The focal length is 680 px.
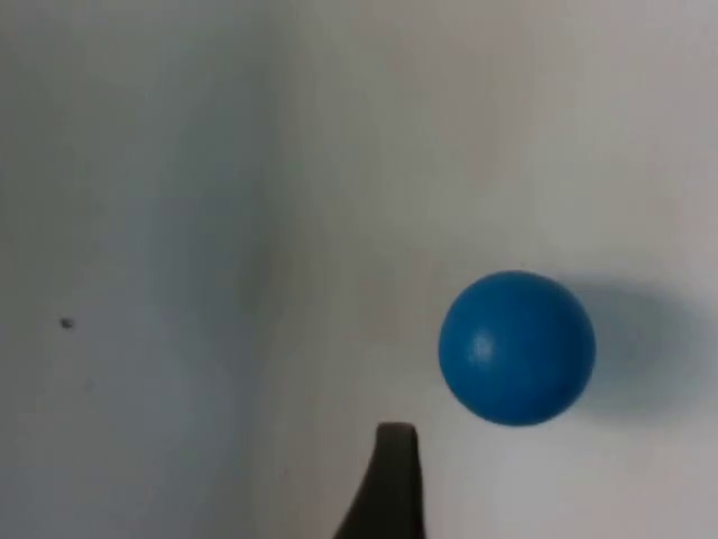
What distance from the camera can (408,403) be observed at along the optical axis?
0.228 m

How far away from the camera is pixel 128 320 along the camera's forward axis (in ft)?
0.763

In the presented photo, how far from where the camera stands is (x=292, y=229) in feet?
0.741

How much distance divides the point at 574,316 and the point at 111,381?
0.153 m

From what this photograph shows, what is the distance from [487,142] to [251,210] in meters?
0.080

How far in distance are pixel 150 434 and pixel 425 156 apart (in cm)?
13.2

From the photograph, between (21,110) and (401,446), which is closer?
(401,446)

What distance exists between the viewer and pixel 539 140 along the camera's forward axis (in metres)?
0.218

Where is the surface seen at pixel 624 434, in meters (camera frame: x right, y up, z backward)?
(0.087, -0.047, -0.224)

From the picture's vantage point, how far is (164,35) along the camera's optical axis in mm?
224

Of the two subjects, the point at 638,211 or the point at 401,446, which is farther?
the point at 638,211

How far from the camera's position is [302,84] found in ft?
0.728

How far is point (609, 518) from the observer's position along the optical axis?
0.228m

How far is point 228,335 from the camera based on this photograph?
23.1 centimetres

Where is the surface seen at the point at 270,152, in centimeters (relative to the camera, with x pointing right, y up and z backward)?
(-2.8, 4.5, -22.4)

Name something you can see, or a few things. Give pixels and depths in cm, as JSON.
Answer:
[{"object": "ball", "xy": [516, 347], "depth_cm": 18.2}]

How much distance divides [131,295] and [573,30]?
166mm
